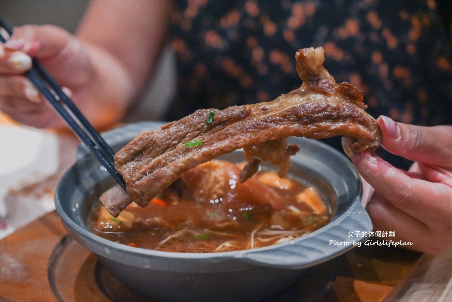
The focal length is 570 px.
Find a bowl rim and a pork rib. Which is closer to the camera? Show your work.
Bowl rim: at (253, 256), depth ≈ 30.9 cm
Pork rib: at (247, 132), depth ≈ 35.4 cm
Depths: 30.9 < 35.4
Closer: bowl rim
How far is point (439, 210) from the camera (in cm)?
36.5
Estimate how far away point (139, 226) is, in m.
0.398
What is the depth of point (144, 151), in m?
0.363
